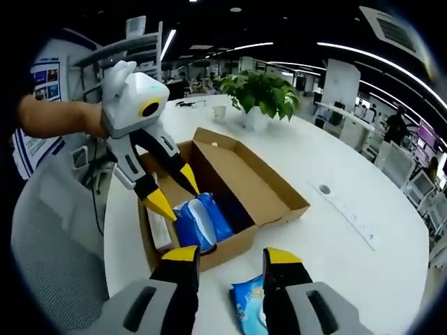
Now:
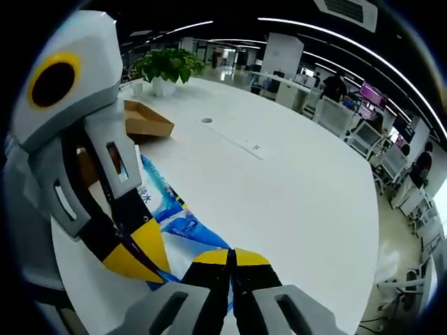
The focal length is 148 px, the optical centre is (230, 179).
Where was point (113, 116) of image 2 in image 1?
moved
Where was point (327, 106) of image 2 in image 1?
[393, 153]
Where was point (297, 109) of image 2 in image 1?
[359, 149]
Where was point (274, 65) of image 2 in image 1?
[334, 95]
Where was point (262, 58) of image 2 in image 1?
[322, 87]
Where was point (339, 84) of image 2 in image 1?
[399, 122]
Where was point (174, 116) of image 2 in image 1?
[286, 172]
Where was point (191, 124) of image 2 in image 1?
[310, 193]
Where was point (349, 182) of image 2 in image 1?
out of view
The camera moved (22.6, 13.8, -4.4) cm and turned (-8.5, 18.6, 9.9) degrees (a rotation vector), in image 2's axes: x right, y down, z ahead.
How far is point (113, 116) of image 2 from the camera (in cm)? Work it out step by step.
Same point in image 1: it moved, so can't triangulate
Depth by eye: about 6.6 cm
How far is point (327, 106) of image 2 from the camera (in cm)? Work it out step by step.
Same point in image 1: (393, 153)
Lens distortion: too large to triangulate
Depth by eye: about 140.1 cm
